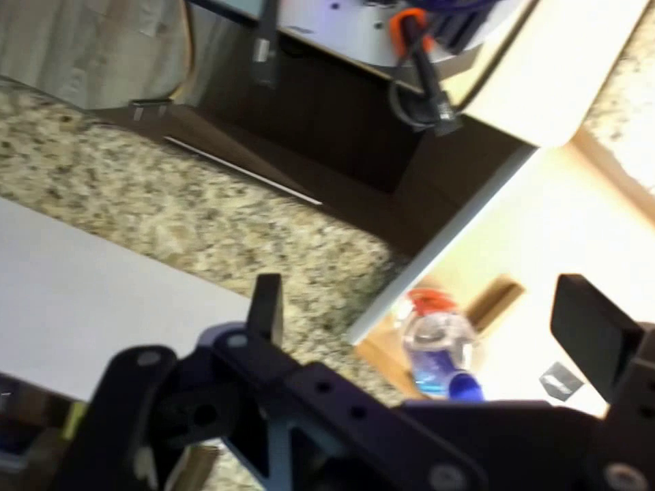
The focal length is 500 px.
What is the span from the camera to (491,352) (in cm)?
58.7

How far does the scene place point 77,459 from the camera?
0.266 ft

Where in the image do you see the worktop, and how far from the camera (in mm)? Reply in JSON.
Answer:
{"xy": [160, 197], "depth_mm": 539}

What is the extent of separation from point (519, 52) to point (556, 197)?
0.161 metres

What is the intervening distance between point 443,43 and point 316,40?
12.1cm

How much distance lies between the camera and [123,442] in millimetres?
84

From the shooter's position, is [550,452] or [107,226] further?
[107,226]

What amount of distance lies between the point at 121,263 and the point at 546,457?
1.568 feet

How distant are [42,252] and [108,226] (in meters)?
0.104

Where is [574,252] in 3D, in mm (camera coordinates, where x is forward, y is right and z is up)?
(564, 279, -8)

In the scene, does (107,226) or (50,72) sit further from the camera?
(50,72)

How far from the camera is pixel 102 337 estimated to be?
36.7 cm

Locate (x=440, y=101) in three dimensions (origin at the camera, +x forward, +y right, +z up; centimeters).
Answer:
(47.4, 10.7, 13.7)

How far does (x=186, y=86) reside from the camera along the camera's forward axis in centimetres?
128.3

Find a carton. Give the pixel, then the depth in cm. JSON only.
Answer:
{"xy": [495, 305], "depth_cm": 57.6}

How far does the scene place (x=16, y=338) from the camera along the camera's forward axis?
325 mm

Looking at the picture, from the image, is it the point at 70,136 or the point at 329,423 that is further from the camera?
the point at 70,136

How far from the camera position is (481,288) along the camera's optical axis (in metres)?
0.568

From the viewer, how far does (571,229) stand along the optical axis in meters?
0.558
